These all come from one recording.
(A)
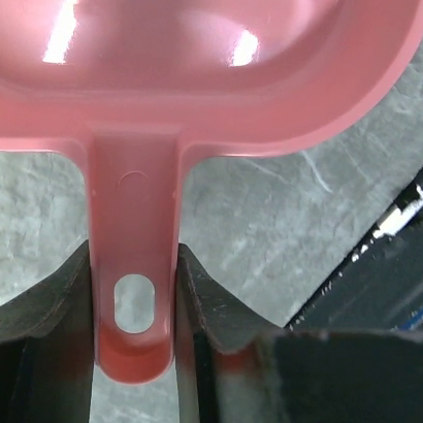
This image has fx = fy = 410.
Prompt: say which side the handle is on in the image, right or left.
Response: left

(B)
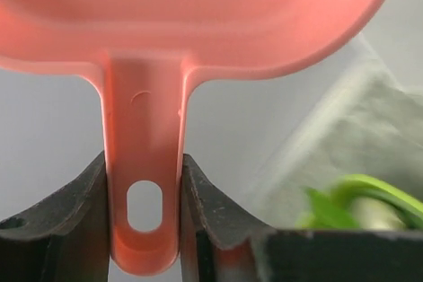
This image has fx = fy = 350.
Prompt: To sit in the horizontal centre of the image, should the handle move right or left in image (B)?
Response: right

